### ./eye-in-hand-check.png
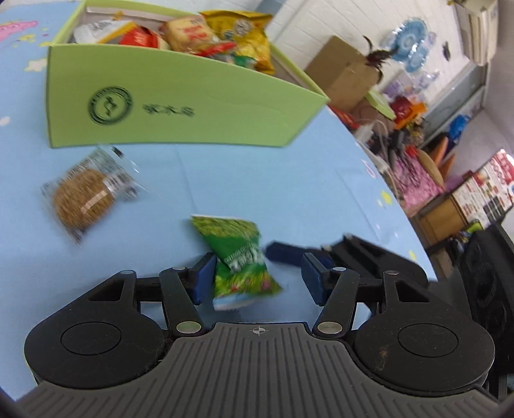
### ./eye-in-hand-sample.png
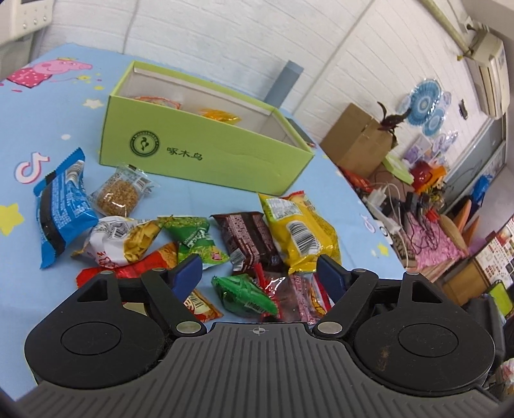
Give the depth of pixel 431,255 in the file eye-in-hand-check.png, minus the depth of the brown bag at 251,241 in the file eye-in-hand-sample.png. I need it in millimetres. 1836 millimetres
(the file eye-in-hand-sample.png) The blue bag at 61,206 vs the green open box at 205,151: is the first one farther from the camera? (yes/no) No
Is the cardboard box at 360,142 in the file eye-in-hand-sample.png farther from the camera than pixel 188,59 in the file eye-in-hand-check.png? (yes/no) Yes
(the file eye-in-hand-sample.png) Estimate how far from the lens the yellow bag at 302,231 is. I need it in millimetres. 240 millimetres
